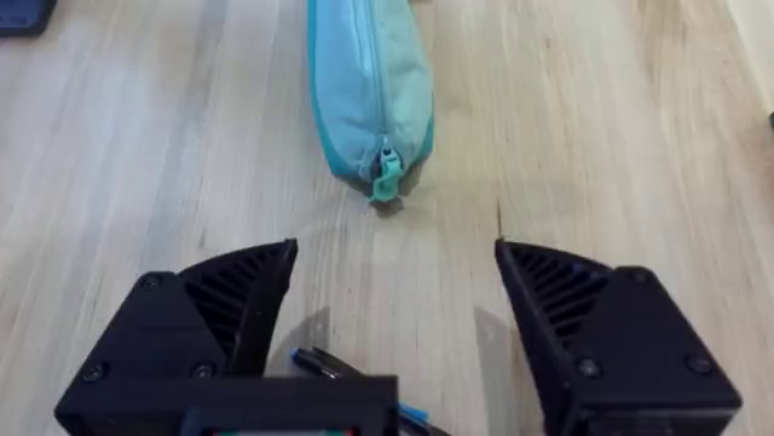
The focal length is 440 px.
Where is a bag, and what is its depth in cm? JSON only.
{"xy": [369, 72], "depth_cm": 26.5}
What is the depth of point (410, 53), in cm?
29.5
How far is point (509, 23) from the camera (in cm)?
39.4
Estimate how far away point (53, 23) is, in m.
0.383
